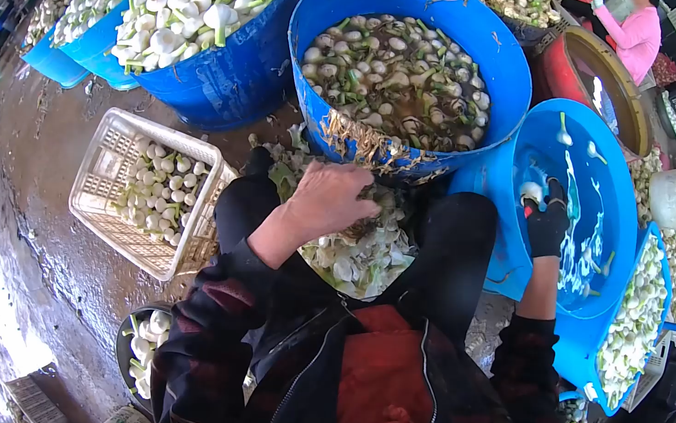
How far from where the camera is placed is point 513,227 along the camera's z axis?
0.50 m

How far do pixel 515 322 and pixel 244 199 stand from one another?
488mm

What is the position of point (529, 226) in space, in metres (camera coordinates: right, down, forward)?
(0.297, 0.019, 0.369)

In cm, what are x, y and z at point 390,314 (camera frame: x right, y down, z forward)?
(8.4, 16.7, 43.5)

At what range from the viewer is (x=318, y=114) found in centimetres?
56.5

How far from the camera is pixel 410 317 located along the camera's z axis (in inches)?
16.95

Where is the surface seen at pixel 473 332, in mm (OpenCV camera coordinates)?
(509, 449, 906)

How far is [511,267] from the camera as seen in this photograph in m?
0.55

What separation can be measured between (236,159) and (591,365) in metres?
1.38

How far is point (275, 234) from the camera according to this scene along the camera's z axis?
0.28m

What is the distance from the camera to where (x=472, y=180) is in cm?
69.5

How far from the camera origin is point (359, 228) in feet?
2.22

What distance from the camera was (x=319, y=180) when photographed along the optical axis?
1.067 feet

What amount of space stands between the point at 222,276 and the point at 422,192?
802 mm

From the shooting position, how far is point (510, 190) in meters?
0.50
